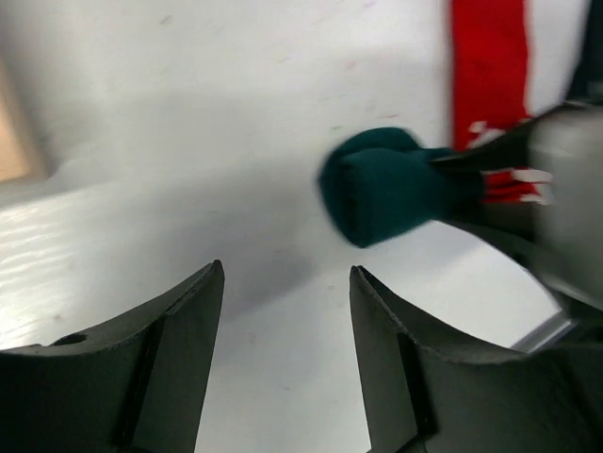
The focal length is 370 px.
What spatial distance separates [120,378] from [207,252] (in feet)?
0.402

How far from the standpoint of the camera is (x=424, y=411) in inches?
2.42

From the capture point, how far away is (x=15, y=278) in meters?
0.150

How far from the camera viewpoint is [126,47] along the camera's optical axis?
0.160 metres

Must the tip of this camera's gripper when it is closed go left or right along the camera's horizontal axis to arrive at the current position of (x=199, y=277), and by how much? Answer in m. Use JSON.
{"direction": "left", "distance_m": 0.028}

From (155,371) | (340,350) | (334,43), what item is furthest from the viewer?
(340,350)

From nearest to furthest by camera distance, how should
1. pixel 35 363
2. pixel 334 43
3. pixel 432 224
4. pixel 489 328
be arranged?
pixel 35 363
pixel 334 43
pixel 432 224
pixel 489 328

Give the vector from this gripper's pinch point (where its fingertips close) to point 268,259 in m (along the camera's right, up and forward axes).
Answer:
(-0.012, 0.001, 0.053)

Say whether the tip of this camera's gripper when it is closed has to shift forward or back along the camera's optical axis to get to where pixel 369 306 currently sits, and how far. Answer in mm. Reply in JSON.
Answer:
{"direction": "back", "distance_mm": 41}

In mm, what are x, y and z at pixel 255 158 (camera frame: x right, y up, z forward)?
(-23, 37, 193)

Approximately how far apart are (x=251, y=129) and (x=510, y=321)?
275mm

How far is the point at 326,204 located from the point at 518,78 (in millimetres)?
184

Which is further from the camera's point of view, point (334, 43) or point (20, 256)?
point (334, 43)

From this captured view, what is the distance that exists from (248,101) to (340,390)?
7.18 inches

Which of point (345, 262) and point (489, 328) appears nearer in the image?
point (345, 262)

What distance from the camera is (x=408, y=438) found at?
0.074m

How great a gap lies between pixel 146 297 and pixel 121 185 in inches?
2.11

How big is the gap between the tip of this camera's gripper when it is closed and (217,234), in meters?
0.055

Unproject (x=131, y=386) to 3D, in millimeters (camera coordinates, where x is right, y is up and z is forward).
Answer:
(-32, -30, 70)

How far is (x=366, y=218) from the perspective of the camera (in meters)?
0.198

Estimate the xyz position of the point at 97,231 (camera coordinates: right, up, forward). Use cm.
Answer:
(-9.0, -0.1, 16.2)

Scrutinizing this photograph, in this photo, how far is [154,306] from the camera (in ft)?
0.322

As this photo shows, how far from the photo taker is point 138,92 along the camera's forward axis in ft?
0.539

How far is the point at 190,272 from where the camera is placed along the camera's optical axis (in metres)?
0.183

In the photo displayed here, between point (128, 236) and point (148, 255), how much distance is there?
0.012 metres

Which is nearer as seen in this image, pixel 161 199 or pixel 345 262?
pixel 161 199

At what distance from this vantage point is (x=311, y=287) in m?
0.217
